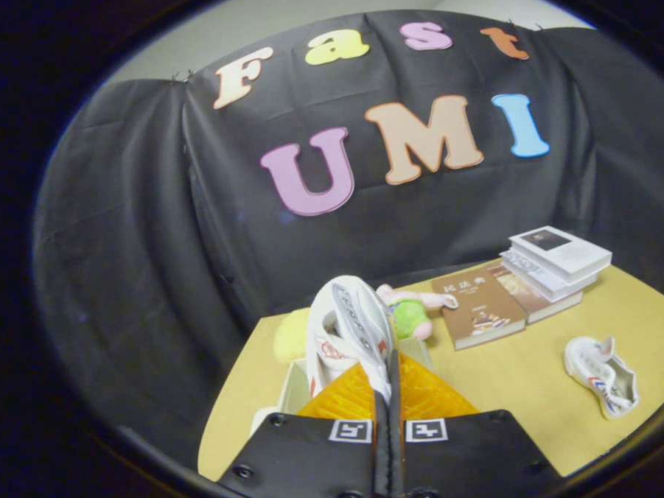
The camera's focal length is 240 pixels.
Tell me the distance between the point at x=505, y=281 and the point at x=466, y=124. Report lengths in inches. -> About 22.6 in.
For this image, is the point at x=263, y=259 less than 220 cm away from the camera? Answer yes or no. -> Yes.
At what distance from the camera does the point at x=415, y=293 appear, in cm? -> About 47.2 cm.
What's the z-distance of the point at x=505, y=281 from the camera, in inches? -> About 18.2 in.
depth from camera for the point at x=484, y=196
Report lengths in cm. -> About 66.1 cm.
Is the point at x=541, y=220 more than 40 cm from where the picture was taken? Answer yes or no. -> Yes.
